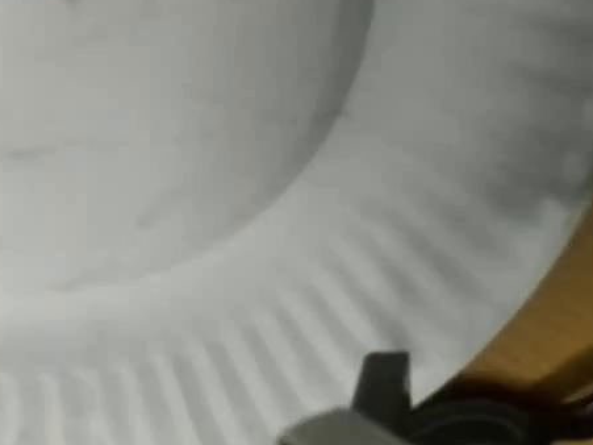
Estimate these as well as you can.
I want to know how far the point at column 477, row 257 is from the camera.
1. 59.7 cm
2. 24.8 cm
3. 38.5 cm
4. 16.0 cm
4.
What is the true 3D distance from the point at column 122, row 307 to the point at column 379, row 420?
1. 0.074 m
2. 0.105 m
1.
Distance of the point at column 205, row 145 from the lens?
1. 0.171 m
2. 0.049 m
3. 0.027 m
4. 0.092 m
1.
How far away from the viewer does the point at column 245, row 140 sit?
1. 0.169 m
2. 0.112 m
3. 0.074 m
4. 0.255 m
1.
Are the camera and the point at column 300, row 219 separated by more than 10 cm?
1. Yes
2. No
1.
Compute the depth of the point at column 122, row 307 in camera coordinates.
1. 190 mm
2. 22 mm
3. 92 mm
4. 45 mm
1.
